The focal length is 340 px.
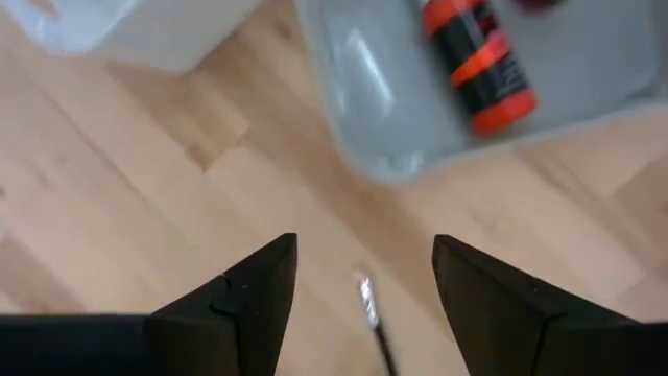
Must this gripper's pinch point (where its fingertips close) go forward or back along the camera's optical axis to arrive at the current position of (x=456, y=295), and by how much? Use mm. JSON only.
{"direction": "back", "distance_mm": 20}

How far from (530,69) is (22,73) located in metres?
0.336

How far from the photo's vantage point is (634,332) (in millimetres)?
43

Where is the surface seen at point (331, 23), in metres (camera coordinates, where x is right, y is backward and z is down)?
(-0.002, -0.208, -0.102)

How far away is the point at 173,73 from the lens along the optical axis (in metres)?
0.221

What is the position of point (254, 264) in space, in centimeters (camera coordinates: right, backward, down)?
(-1.9, -8.1, 1.8)

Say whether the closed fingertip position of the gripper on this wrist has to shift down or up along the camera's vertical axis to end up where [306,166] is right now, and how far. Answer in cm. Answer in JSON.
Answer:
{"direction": "up", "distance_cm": 3.4}

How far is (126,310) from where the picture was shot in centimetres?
24.2

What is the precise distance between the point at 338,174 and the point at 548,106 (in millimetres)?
134

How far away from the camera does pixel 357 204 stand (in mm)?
220

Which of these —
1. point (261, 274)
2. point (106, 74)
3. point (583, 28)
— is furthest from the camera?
point (106, 74)

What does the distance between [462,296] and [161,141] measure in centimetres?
21.5

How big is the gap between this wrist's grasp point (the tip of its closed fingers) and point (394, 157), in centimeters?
11.6

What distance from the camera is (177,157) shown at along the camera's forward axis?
0.229m

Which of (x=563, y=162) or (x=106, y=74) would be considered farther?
(x=106, y=74)

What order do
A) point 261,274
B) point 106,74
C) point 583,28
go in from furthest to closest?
point 106,74, point 583,28, point 261,274

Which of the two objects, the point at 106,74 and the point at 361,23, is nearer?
the point at 361,23

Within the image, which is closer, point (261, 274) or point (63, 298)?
point (261, 274)

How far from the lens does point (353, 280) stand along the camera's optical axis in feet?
0.737

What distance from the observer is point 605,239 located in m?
0.208

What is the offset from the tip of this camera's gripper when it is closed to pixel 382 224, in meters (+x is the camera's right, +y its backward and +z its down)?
(0.021, -0.111, 0.004)

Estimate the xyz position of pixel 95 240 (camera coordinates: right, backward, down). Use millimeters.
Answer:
(-170, -240, 36)

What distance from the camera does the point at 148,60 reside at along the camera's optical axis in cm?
18.0

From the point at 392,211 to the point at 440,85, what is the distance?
0.083m

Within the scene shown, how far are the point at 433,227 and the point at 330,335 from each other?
0.101 m

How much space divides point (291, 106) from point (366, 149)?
5.6cm

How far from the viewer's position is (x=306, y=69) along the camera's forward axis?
21.6 cm
